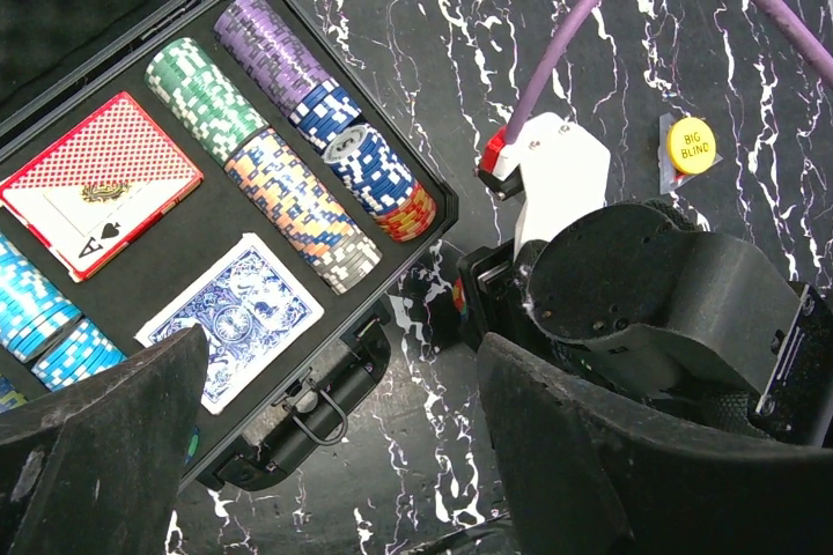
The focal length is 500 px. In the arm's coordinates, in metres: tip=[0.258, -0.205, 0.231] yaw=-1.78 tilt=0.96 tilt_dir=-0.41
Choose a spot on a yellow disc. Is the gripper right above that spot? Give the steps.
Yellow disc: pixel (691, 143)
Where the gripper would land: (270, 325)
Error right in the image ≈ 0.374 m
Error up in the image ≈ 0.154 m
Image right, in the arm's axes = (cos(yaw), sin(yaw)) = (cos(-1.78), sin(-1.78)) = (-0.208, -0.978)
Image up, in the arm's axes = (-sin(yaw), cos(yaw)) = (0.978, -0.208)
Move = error right × image right + error up × image up = 0.374 × (-0.208, -0.978) + 0.154 × (0.978, -0.208) = (0.073, -0.398) m
New position = tip + move = (0.258, -0.205) + (0.073, -0.398) = (0.331, -0.603) m
Distance to move = √(0.073² + (-0.398)²) = 0.405 m
Lined up (within 0.02 m)? 0.405 ≥ 0.02, so no
